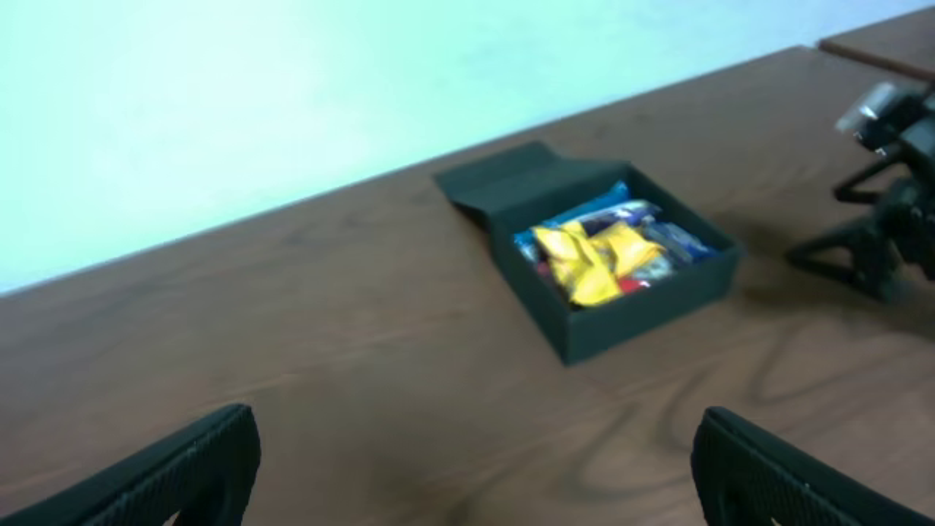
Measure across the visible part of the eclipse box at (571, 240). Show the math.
Real size ~ 21.3 cm
Edges: (510, 284), (655, 182)
Apparent size = sqrt((655 - 510)**2 + (284 - 182)**2) = 177 px
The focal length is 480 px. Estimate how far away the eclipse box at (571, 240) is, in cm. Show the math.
Distance from the camera = focal length * real size / apparent size = 480 * 21.3 / 177 = 57.8 cm
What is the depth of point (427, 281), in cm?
59.8
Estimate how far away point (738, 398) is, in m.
0.44
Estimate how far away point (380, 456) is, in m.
0.44
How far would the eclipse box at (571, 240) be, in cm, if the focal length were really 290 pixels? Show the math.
Distance from the camera = focal length * real size / apparent size = 290 * 21.3 / 177 = 34.9 cm
